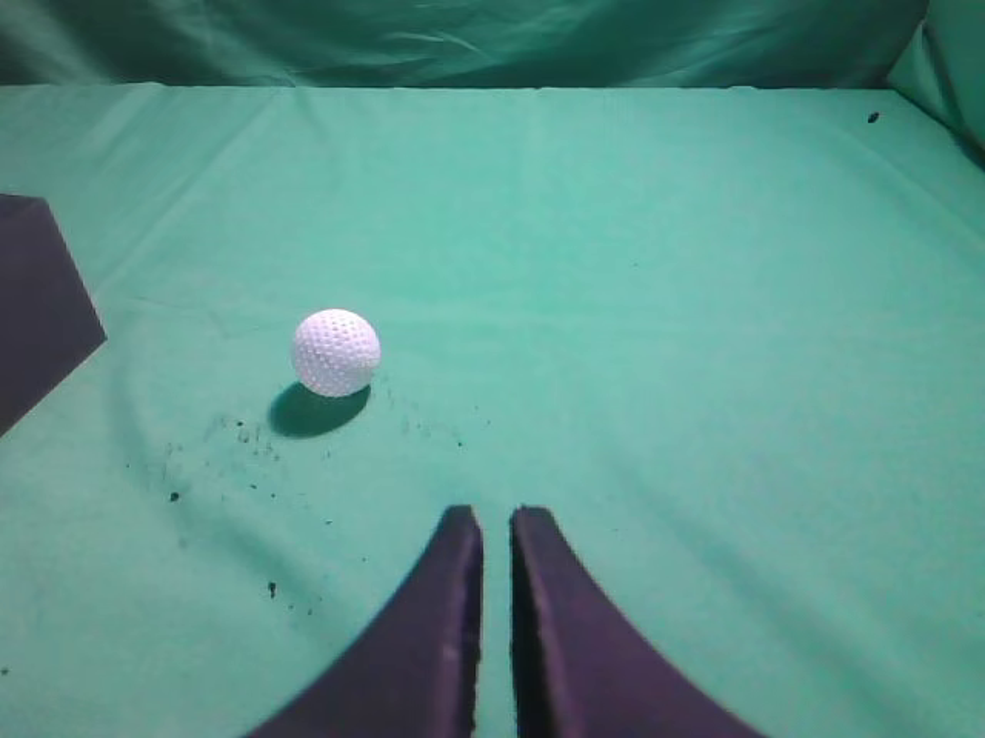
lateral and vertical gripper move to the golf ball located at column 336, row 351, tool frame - left 6.2 centimetres, down 6.5 centimetres
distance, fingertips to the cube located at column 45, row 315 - 31.1 centimetres
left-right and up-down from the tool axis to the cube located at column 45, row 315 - left 20.0 centimetres, down 6.1 centimetres
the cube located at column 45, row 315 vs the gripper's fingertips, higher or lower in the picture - higher
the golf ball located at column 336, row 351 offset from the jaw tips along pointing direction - 19.5 centimetres
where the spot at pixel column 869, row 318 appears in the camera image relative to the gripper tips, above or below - above
